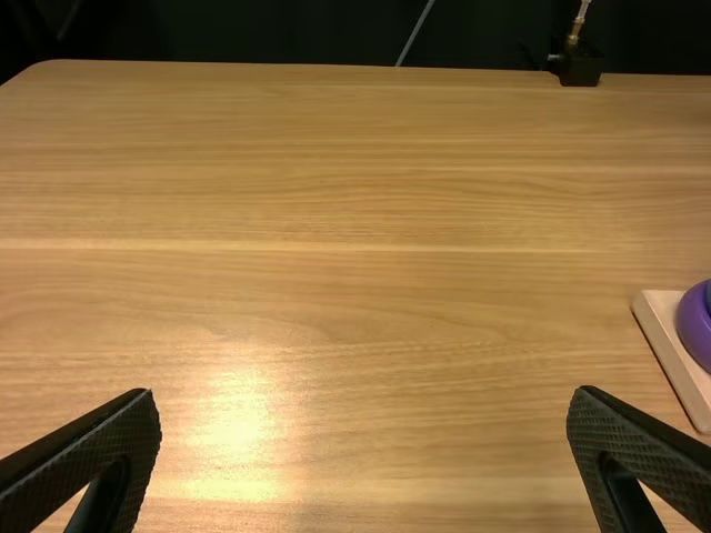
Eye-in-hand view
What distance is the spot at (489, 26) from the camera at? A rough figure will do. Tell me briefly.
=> I'd say 60 cm.
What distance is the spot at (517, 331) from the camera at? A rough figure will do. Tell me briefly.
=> I'd say 26 cm.
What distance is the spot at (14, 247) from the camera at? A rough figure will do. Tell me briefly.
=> I'd say 30 cm.
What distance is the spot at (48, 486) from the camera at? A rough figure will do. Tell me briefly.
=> I'd say 6 cm.
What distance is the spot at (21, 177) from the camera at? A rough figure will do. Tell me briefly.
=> I'd say 36 cm.
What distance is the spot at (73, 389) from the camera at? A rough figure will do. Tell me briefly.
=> I'd say 23 cm.
